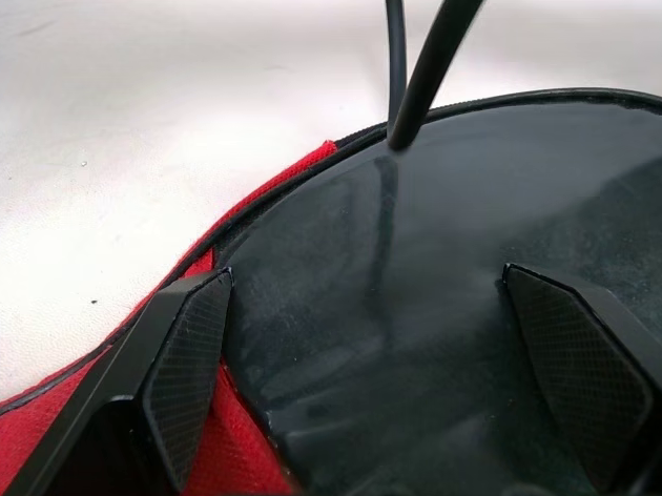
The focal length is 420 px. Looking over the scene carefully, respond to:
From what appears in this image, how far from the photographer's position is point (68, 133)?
162mm

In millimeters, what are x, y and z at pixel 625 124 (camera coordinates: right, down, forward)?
(96, -40, 135)

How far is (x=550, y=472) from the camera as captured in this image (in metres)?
0.08

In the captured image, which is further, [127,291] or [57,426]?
[127,291]

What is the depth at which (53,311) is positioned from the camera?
114 mm

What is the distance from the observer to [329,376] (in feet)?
0.30

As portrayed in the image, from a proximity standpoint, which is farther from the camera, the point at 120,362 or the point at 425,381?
the point at 425,381

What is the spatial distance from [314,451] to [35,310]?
0.09 meters

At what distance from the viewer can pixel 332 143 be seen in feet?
0.40

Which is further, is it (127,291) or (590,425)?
(127,291)

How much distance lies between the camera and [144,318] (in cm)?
7.0

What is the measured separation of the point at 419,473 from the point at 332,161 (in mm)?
82

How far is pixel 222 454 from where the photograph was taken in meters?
0.08

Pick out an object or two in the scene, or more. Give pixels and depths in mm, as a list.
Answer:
- paddle (468, 311): 100 mm

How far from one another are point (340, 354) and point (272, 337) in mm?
16

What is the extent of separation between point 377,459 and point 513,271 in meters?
0.05

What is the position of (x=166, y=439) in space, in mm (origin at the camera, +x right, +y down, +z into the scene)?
(-25, 29, 63)

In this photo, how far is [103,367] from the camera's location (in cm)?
6.1
